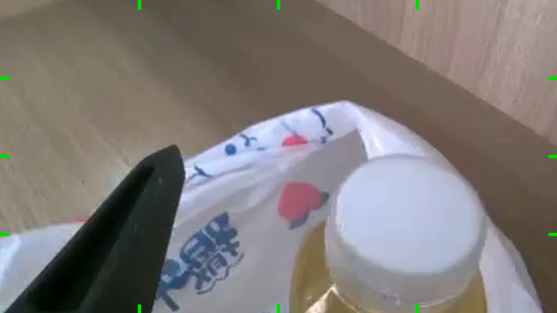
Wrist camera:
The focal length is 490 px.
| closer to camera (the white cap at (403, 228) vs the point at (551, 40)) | white cap at (403, 228) |
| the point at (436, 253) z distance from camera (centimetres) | 10.8 |
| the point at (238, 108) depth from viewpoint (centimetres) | 43.6 |
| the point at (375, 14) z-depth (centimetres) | 49.6 |
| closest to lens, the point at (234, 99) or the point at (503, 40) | point at (503, 40) |
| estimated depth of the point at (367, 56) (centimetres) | 49.2 |
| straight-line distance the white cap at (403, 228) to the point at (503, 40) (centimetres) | 32.7 |
